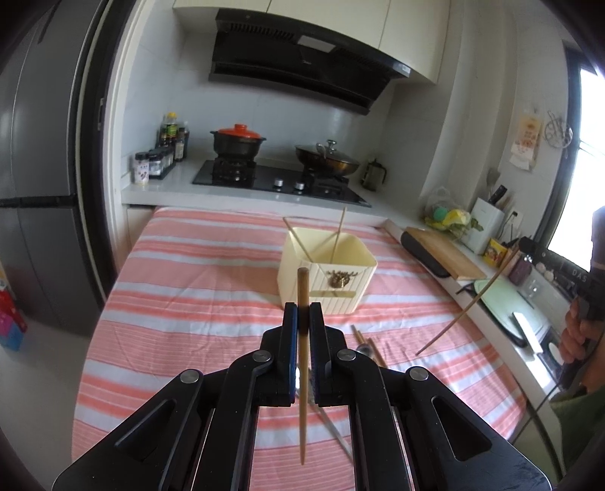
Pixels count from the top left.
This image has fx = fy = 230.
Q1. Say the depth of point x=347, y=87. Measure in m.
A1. 0.981

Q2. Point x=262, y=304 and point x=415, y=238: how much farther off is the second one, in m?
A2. 0.342

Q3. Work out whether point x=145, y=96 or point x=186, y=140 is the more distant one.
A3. point x=186, y=140

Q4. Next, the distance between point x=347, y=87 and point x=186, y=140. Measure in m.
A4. 0.876

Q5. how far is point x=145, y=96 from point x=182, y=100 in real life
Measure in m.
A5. 0.394

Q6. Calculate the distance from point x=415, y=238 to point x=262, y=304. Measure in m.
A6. 0.617

